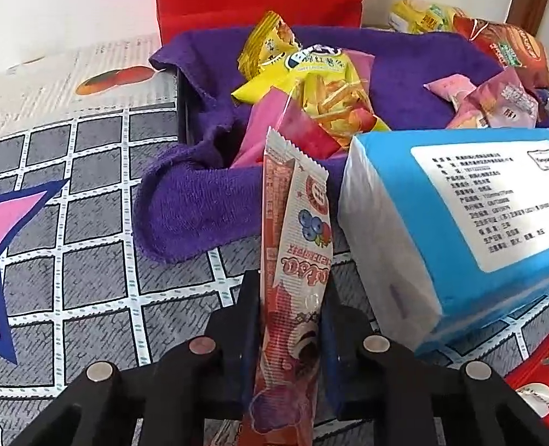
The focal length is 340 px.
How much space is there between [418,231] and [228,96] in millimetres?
192

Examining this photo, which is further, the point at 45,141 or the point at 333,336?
the point at 45,141

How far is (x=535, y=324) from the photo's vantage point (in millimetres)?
134

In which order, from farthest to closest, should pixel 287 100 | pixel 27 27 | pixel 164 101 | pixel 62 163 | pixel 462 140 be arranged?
pixel 27 27 → pixel 164 101 → pixel 62 163 → pixel 287 100 → pixel 462 140

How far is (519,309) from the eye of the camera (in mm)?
140

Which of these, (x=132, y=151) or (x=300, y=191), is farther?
(x=132, y=151)

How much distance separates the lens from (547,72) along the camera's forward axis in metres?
0.331

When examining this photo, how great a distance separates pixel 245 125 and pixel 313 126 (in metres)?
0.041

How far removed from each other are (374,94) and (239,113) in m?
0.139

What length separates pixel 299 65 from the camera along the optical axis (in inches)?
6.24

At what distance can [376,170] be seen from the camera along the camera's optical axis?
0.125 metres

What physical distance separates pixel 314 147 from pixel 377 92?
0.139 m

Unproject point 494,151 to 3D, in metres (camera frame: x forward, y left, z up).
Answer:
(0.134, -0.106, 0.033)

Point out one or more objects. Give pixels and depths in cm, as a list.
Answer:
- long wrapper (290, 291): 9.6 cm

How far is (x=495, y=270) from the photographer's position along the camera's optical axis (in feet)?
0.315

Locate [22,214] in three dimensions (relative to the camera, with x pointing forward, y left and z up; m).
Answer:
(0.167, 0.158, 0.002)

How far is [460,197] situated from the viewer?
11.4cm

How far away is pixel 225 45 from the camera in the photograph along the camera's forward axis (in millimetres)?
272
